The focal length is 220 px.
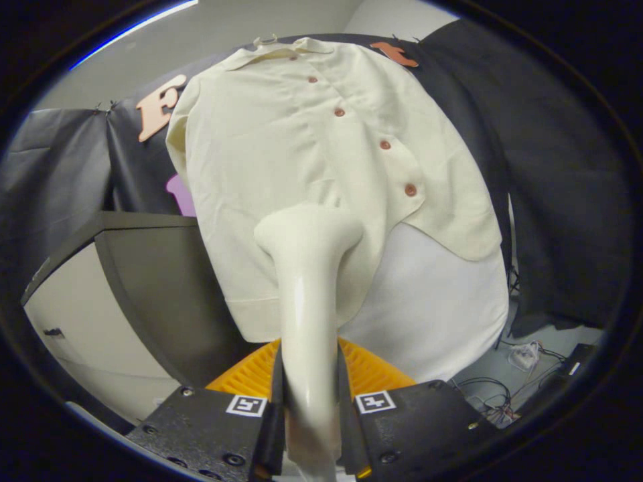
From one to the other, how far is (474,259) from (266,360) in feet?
0.925

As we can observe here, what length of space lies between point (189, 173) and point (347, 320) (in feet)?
0.976

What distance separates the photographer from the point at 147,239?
14.5 cm

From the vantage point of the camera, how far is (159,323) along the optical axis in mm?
126

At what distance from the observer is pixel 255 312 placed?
22.5 centimetres

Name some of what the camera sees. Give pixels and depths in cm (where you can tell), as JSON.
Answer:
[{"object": "dark cabinet", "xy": [147, 280], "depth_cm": 13.2}, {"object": "cream shirt", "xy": [293, 154], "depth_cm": 24.8}, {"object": "garment steamer", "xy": [311, 268]}, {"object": "white cloth", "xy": [435, 301], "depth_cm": 24.5}]

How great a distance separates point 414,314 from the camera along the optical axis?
0.244m

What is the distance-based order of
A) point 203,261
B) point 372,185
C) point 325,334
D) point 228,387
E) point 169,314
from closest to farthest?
point 228,387
point 325,334
point 169,314
point 203,261
point 372,185

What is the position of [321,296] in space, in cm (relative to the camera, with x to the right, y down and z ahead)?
(0.0, 4.0, 13.2)

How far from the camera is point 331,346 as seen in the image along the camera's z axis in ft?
0.377

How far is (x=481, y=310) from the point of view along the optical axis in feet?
0.797

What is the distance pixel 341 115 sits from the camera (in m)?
0.250

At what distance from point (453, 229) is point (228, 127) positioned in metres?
0.336

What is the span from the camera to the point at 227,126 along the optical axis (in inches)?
9.55

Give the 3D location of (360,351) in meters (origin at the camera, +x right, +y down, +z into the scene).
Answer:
(0.025, 0.078, 0.118)

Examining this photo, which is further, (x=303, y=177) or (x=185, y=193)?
(x=185, y=193)

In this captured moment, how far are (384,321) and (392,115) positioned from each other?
1.063ft

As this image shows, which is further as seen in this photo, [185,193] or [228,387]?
[185,193]
